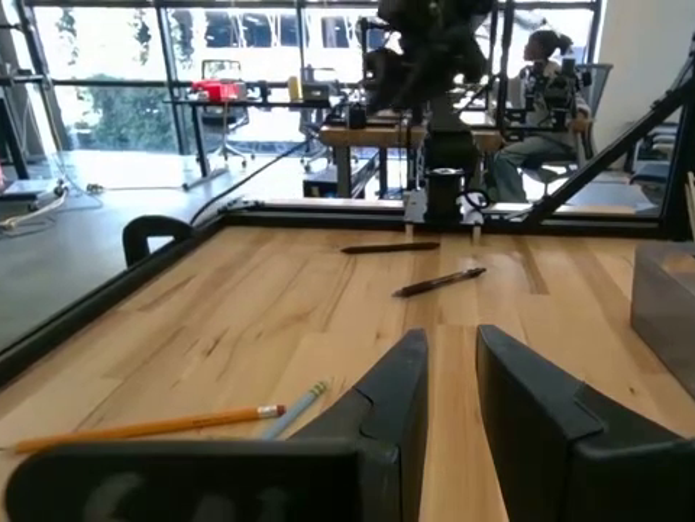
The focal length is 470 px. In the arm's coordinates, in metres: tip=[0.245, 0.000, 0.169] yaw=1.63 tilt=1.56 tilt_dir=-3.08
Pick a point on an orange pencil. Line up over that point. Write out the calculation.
Orange pencil: pixel (200, 421)
Going straight down, the gripper lands: below the picture
Offset right in the picture ≈ -0.158 m
Offset up in the picture ≈ 0.185 m
Picture right, in the arm's axes = (cos(yaw), sin(yaw)) = (cos(1.63), sin(1.63)) = (-0.059, 0.998)
Picture up, in the arm's axes = (-sin(yaw), cos(yaw)) = (-0.998, -0.059)
Move = offset right × picture right + offset up × picture up = -0.158 × (-0.059, 0.998) + 0.185 × (-0.998, -0.059) = (-0.175, -0.169) m
Goal = tip + move = (0.245, 0.000) + (-0.175, -0.169) = (0.070, -0.169) m
Length of the move = √((-0.175)² + (-0.169)²) = 0.243 m
Already lined up (within 0.02 m)? 0.243 ≥ 0.02, so no
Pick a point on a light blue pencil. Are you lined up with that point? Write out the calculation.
Light blue pencil: pixel (319, 389)
Going straight down, the gripper lands: below the picture
Offset right in the picture ≈ -0.078 m
Offset up in the picture ≈ 0.228 m
Picture right, in the arm's axes = (cos(yaw), sin(yaw)) = (cos(1.63), sin(1.63)) = (-0.059, 0.998)
Picture up, in the arm's axes = (-sin(yaw), cos(yaw)) = (-0.998, -0.059)
Move = offset right × picture right + offset up × picture up = -0.078 × (-0.059, 0.998) + 0.228 × (-0.998, -0.059) = (-0.223, -0.091) m
Goal = tip + move = (0.245, 0.000) + (-0.223, -0.091) = (0.022, -0.091) m
Length of the move = √((-0.223)² + (-0.091)²) = 0.241 m
Lined up (within 0.02 m)? 0.241 ≥ 0.02, so no
